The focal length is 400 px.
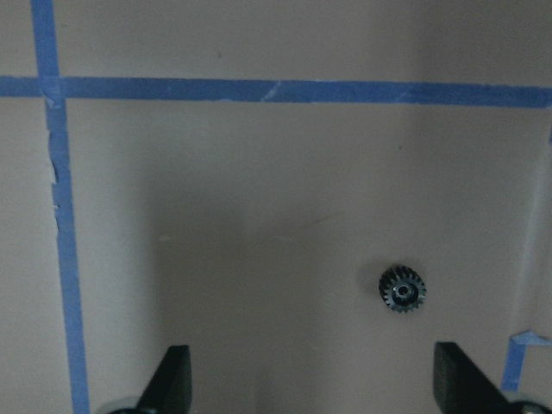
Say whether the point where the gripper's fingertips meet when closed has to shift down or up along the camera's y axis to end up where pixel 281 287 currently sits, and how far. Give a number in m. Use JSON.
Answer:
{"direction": "up", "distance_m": 0.019}

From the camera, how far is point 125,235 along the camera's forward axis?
0.617 ft

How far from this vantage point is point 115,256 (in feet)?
0.625

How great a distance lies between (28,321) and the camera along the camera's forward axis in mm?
199

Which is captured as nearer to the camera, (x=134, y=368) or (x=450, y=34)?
(x=450, y=34)

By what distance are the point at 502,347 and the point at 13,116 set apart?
0.842ft

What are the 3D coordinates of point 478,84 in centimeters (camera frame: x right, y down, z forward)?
(8.6, -5.3, 17.2)

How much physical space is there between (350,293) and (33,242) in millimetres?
154

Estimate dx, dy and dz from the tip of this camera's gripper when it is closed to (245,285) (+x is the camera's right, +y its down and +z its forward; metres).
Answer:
(-0.029, -0.020, 0.033)

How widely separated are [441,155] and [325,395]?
13.4 centimetres

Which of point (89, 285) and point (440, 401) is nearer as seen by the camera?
point (440, 401)

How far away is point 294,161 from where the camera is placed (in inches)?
7.05

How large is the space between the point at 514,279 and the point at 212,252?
146 mm

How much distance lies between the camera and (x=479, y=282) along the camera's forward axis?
0.193m

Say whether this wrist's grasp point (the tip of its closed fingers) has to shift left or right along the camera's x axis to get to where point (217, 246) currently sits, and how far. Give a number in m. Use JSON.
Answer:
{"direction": "left", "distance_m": 0.041}

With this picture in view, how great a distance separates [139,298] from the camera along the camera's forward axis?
0.641 feet

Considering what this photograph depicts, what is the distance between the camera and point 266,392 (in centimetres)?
20.7

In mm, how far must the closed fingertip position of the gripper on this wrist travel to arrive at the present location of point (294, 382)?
56

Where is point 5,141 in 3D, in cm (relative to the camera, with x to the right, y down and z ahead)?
(-12.3, -2.9, 17.8)

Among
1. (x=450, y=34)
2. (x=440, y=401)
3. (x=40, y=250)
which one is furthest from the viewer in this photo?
(x=40, y=250)

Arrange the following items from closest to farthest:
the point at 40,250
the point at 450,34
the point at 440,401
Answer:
the point at 440,401 → the point at 450,34 → the point at 40,250

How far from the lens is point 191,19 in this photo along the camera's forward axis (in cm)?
16.6

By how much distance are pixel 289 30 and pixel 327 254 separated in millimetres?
101

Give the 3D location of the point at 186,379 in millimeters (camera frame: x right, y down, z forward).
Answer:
(-33, 62, 142)

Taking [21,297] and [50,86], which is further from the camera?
[21,297]

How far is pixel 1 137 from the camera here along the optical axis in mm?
177

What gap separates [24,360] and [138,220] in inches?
3.88
